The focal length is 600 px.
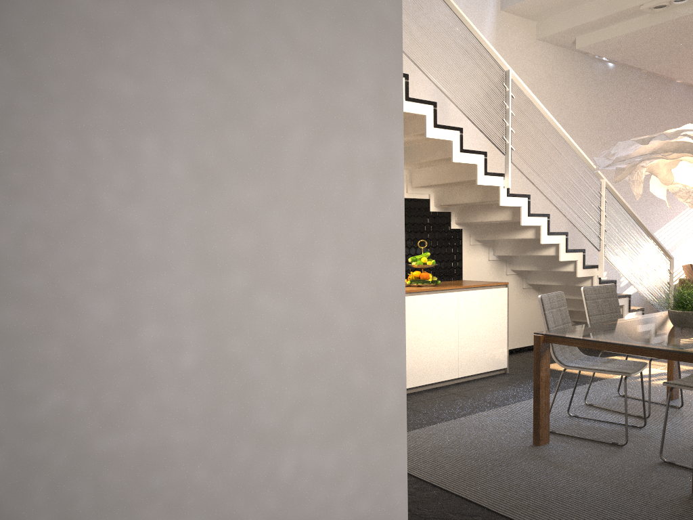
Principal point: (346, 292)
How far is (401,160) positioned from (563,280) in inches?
257

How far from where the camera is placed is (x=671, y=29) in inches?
243

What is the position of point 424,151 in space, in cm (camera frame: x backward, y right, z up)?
(-518, 68, 122)

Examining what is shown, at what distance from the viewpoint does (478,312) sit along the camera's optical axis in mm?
5545

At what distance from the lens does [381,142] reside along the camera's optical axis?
38 cm

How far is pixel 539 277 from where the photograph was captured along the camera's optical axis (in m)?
6.74

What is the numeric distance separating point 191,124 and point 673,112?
9.99 metres

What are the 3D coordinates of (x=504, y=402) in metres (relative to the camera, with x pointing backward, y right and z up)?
(-4.78, 1.26, -0.87)

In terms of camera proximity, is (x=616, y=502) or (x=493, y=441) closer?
(x=616, y=502)

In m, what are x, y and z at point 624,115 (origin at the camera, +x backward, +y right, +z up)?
(-7.94, 3.69, 2.35)

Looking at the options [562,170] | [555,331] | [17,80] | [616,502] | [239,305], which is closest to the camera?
[17,80]

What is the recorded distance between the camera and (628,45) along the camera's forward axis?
6.66m

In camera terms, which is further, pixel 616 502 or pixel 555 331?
pixel 555 331

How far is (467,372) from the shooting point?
5.50 meters

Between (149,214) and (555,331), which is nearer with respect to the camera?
(149,214)

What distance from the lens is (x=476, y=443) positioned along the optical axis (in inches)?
150

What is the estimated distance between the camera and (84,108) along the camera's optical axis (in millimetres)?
280

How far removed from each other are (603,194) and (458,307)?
205cm

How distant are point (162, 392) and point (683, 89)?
34.1 feet

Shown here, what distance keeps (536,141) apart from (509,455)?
3.03m

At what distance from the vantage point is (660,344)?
10.5ft

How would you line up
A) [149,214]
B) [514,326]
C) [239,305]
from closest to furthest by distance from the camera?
[149,214] → [239,305] → [514,326]

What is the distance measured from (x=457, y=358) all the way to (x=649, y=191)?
4860 millimetres
